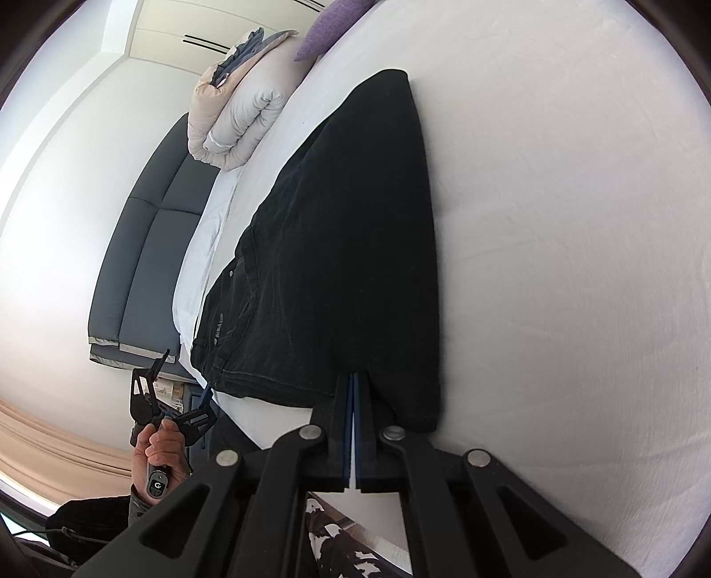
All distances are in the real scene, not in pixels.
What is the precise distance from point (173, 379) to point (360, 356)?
5.274ft

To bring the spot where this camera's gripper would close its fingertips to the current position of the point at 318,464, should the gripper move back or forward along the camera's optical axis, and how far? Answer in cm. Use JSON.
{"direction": "back", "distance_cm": 6.1}

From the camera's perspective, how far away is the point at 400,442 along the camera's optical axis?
72 millimetres

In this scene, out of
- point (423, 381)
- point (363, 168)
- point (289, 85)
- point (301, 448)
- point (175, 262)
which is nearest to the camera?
point (301, 448)

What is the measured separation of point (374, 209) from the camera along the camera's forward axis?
0.407ft

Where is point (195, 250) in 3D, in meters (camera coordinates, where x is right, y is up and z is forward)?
(-0.846, 0.298, 1.283)

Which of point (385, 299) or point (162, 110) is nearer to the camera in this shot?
point (385, 299)

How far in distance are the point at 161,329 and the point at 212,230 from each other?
641 millimetres

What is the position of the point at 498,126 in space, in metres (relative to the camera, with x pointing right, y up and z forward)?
(0.064, 0.079, 0.089)

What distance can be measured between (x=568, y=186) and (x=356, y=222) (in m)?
0.096

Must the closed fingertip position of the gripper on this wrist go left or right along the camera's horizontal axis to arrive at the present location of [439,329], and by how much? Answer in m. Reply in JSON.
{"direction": "right", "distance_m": 0.031}

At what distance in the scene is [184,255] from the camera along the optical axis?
146.3 centimetres

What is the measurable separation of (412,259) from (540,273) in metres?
0.052

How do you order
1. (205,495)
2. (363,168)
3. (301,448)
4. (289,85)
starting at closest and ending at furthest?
(205,495)
(301,448)
(363,168)
(289,85)

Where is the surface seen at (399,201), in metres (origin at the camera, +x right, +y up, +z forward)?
(0.021, 0.048, 0.117)

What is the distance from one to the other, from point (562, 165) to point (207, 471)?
0.473 feet

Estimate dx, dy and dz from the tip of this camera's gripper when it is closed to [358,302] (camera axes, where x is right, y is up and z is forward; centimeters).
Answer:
(0.1, 3.8, -0.7)

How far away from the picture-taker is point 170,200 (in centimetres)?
147.7

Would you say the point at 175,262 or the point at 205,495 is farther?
the point at 175,262

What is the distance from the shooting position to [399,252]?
0.370 feet

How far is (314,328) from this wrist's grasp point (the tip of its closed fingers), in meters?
0.035

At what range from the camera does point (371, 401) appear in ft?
0.318

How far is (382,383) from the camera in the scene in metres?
0.105

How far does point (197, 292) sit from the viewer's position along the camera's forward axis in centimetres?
109.7

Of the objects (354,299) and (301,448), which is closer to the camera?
(301,448)

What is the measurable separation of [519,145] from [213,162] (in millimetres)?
1685

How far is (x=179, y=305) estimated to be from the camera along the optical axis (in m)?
1.159
